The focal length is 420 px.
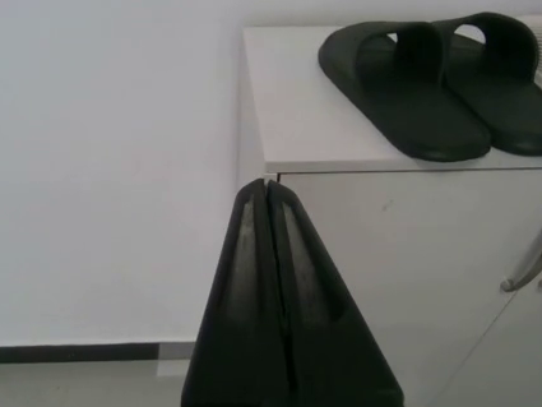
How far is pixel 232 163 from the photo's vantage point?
0.548 m

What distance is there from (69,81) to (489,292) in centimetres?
47.4

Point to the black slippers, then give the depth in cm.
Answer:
[449,82], 31.7 cm

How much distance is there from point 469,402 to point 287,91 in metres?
0.450

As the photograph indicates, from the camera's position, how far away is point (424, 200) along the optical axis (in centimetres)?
28.9

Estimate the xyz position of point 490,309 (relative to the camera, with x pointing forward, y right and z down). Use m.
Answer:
(0.390, 0.195, 0.095)

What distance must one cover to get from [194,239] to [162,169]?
0.437ft

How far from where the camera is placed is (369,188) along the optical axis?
0.276m

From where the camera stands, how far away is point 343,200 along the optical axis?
10.99 inches

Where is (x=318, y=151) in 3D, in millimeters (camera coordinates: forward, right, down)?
(260, 28, -32)

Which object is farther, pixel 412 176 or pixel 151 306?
pixel 151 306

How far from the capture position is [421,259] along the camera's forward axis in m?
0.329

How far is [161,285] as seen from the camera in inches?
27.07

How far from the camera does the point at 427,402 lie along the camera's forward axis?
0.514m

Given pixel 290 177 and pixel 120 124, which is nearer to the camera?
pixel 290 177

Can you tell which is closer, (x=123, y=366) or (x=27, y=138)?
(x=27, y=138)

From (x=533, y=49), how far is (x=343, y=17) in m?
0.202

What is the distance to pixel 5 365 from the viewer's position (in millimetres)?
776
